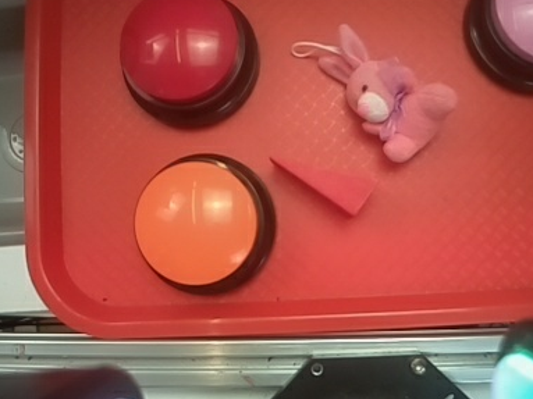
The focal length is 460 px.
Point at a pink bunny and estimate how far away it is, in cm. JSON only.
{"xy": [401, 111], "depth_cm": 26.6}
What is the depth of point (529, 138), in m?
0.29
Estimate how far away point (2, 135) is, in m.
0.30
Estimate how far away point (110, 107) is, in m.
0.29
